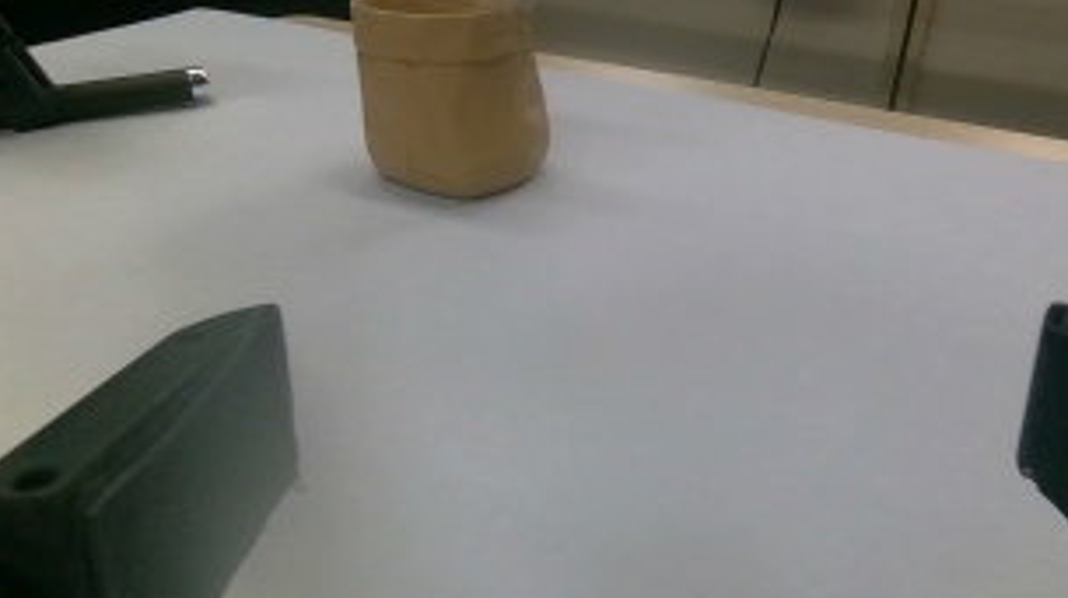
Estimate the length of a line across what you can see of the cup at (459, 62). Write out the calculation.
Real size ~ 7.5 cm
Edge pixels: (358, 62), (537, 62)
Size in the image = 537 - 358 = 179 px
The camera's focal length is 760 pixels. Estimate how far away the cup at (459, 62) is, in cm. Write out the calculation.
Distance from the camera = focal length * real size / size in the image = 760 * 7.5 / 179 = 31.8 cm
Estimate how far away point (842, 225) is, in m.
0.32
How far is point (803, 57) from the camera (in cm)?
146.7
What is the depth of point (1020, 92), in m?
1.34
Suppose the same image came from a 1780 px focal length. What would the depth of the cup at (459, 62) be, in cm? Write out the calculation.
Distance from the camera = focal length * real size / size in the image = 1780 * 7.5 / 179 = 74.6 cm
